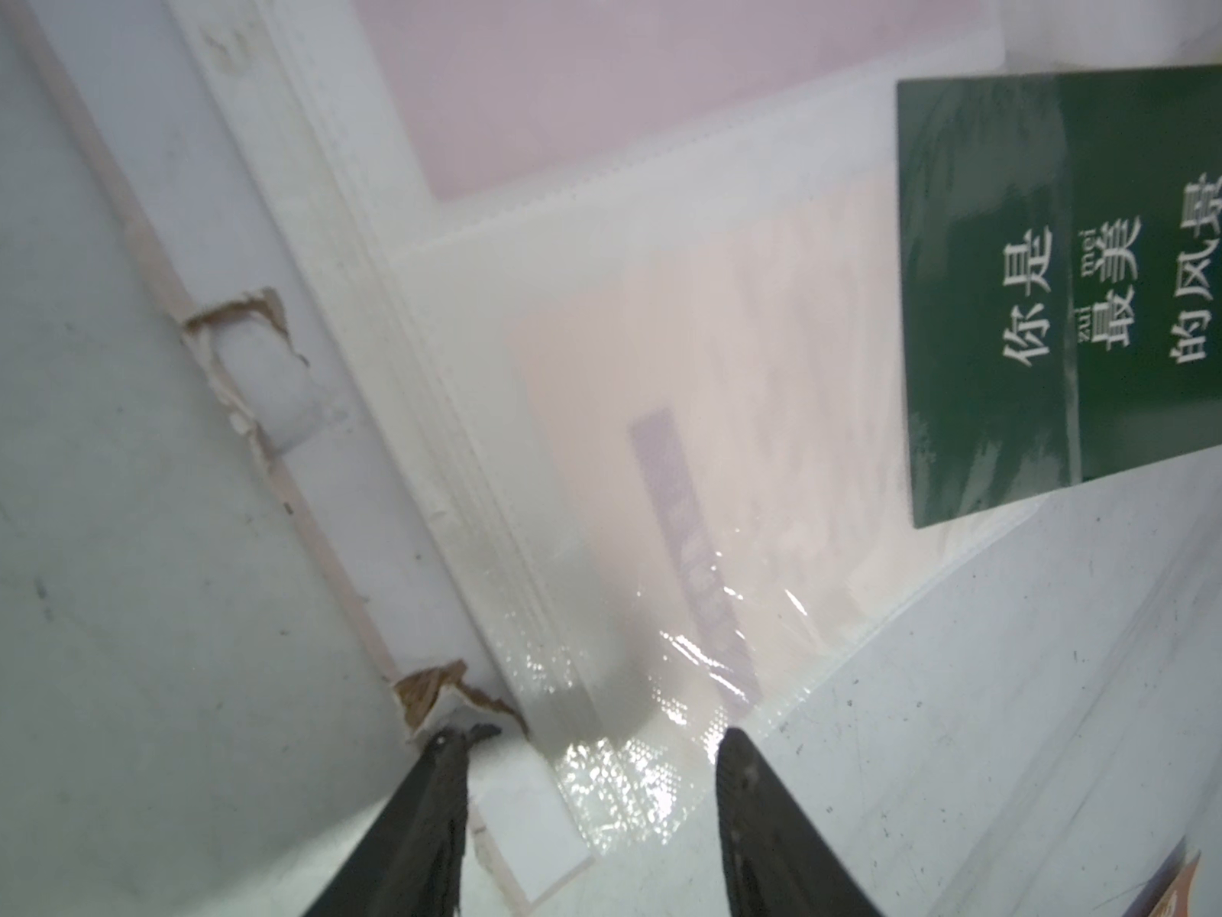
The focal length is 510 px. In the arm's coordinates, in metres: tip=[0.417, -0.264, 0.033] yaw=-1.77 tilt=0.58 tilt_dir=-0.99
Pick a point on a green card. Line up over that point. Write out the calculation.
Green card: pixel (1094, 192)
Going straight down, the gripper lands at: (556, 723)
Gap right in the image ≈ 0.140 m
Gap up in the image ≈ 0.111 m
Image right, in the arm's axes = (cos(yaw), sin(yaw)) = (cos(-1.77), sin(-1.77)) = (-0.198, -0.980)
Image up, in the arm's axes = (-sin(yaw), cos(yaw)) = (0.980, -0.198)
Move = gap right × image right + gap up × image up = 0.140 × (-0.198, -0.980) + 0.111 × (0.980, -0.198) = (0.081, -0.159) m
Target = tip + move = (0.417, -0.264) + (0.081, -0.159) = (0.498, -0.423) m
Length of the move = √(0.081² + (-0.159)²) = 0.178 m
Lined up before the move (within 0.02 m)? 0.178 ≥ 0.02, so no
